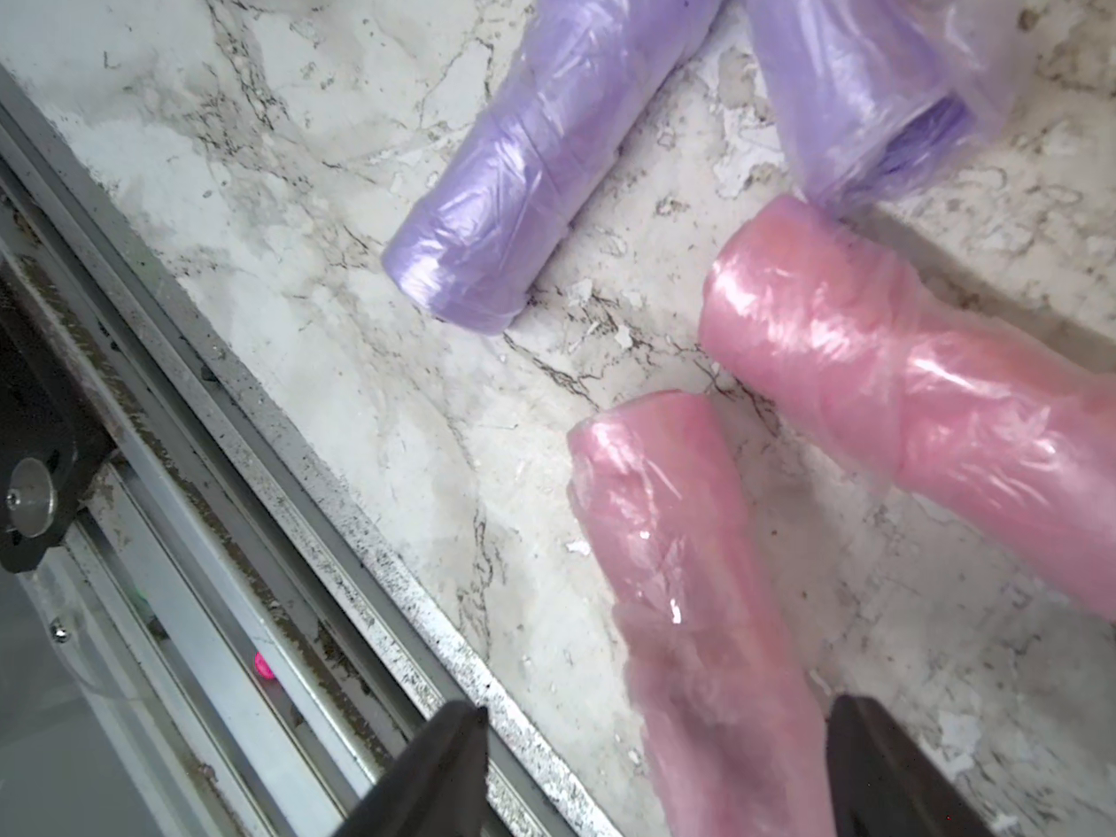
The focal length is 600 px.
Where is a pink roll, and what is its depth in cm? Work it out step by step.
Position in the image: (699, 589)
Edge pixels: (626, 689), (792, 641)
Size in the image = sqrt((792 - 626)^2 + (689 - 641)^2) = 173 px
Real size ≈ 3.6 cm
Distance = focal length * real size / size in the image = 600 * 3.6 / 173 = 12.5 cm
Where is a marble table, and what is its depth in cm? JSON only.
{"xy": [248, 102], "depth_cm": 21.9}
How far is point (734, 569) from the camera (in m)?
0.123
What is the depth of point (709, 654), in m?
0.119
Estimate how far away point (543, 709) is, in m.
0.171
